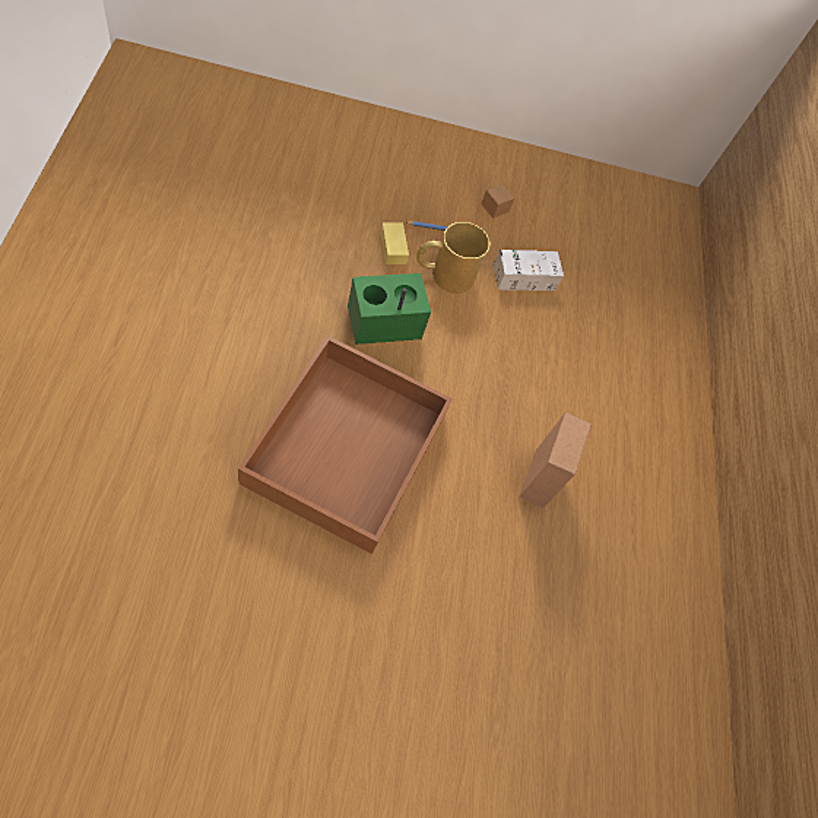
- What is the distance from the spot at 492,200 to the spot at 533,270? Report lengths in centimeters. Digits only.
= 15.9
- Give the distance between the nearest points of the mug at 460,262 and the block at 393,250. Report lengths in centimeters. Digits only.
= 1.9
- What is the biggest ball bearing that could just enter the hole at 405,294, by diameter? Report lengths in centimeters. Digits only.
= 3.4
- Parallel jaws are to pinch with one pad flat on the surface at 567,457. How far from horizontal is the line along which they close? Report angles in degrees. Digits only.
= 90
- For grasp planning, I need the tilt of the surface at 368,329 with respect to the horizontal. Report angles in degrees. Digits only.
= 90
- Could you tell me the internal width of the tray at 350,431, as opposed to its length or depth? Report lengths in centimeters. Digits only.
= 18.5
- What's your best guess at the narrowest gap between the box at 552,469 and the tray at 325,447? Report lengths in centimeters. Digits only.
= 14.0
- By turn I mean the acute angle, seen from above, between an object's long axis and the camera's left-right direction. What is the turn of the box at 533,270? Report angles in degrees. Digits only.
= 6
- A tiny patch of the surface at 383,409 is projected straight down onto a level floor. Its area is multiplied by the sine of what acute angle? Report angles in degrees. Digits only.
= 90
